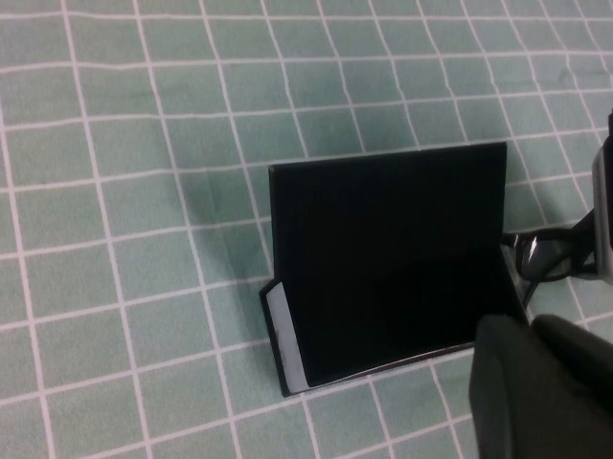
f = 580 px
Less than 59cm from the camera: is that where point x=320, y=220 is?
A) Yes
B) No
A
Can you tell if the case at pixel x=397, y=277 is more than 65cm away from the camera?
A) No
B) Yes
A
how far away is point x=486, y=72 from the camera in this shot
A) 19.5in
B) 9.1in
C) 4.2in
A
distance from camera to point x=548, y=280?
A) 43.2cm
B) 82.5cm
A
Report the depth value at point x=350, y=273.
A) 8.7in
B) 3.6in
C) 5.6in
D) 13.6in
D
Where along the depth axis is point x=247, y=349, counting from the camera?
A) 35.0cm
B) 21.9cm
A
